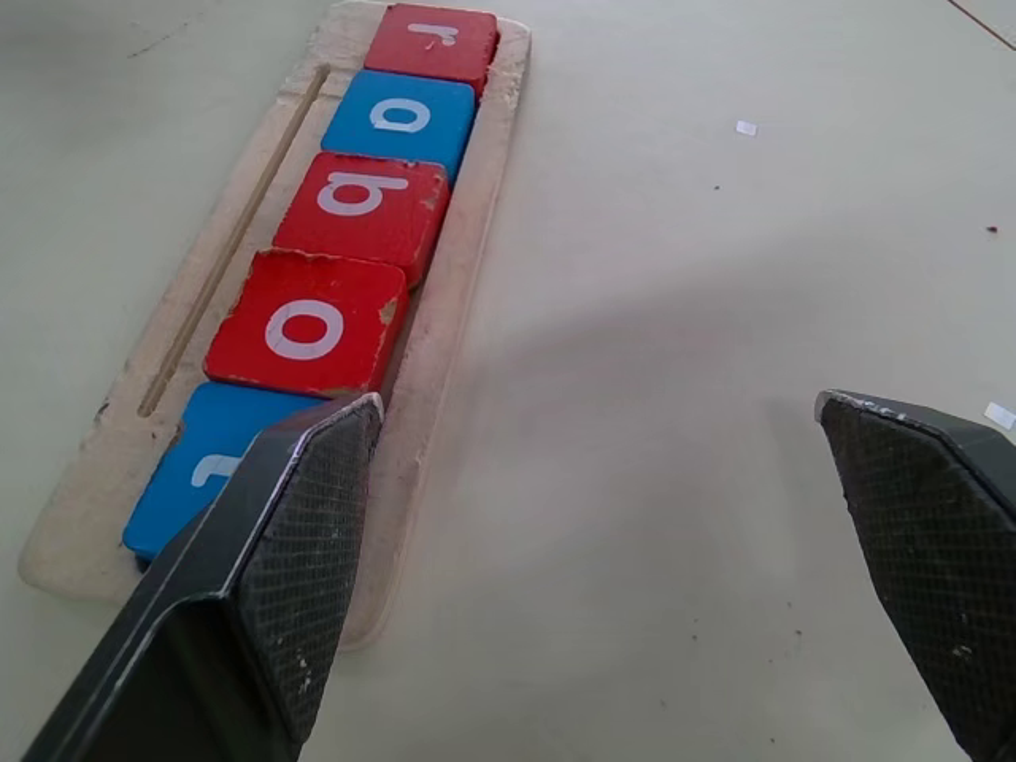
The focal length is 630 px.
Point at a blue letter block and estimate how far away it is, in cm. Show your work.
Pixel: (389, 115)
Edges: (340, 104), (466, 134)
Span in the image = sqrt((466 - 340)^2 + (134 - 104)^2) = 130 px
Real span: about 3.2 cm
Depth = focal length * real span / span in the image = 630 * 3.2 / 130 = 15.5 cm
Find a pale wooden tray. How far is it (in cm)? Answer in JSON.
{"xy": [75, 556], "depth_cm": 10.3}
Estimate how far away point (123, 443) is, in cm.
11.3
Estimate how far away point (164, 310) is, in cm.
12.7
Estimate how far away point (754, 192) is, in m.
0.16
